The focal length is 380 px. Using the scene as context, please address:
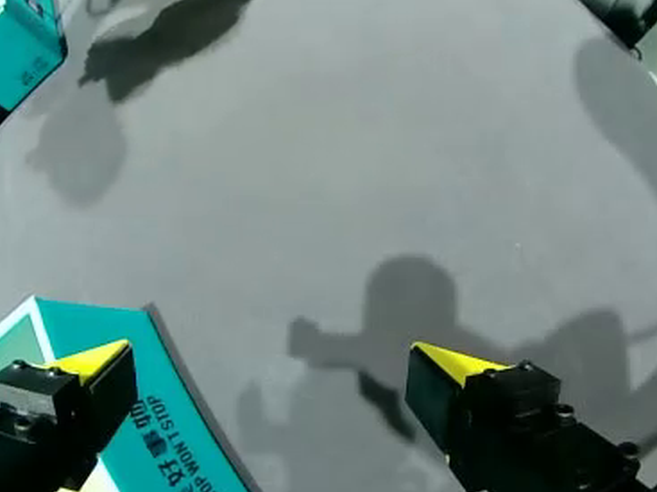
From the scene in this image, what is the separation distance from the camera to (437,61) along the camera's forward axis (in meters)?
0.33

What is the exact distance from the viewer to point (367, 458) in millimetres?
278

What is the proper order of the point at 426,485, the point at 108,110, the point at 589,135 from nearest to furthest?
1. the point at 426,485
2. the point at 589,135
3. the point at 108,110

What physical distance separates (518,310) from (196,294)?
0.28 meters

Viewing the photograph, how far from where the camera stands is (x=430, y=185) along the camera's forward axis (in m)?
0.31

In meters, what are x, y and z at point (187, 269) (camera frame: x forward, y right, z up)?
(0.324, -0.126, -0.022)

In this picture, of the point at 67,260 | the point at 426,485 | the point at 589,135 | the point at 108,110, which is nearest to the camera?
the point at 426,485

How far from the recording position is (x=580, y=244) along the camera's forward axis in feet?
0.94

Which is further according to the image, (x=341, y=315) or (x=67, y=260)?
(x=67, y=260)

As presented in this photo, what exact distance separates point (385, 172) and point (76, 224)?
0.33 meters

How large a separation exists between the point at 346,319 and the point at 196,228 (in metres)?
0.16

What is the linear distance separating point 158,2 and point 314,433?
0.54 m

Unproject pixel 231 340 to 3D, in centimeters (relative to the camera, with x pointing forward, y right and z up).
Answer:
(30.8, -8.0, -8.2)

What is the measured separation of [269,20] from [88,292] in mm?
356

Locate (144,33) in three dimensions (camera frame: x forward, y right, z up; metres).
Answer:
(0.389, -0.233, 0.273)

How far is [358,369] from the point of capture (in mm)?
294

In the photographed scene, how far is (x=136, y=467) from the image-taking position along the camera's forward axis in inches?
7.23

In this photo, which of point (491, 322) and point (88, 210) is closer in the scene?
point (491, 322)

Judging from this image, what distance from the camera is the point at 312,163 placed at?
32.9cm

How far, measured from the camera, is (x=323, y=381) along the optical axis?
0.29 m

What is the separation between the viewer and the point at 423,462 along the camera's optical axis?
0.894ft

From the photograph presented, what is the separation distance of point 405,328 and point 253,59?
0.30 metres
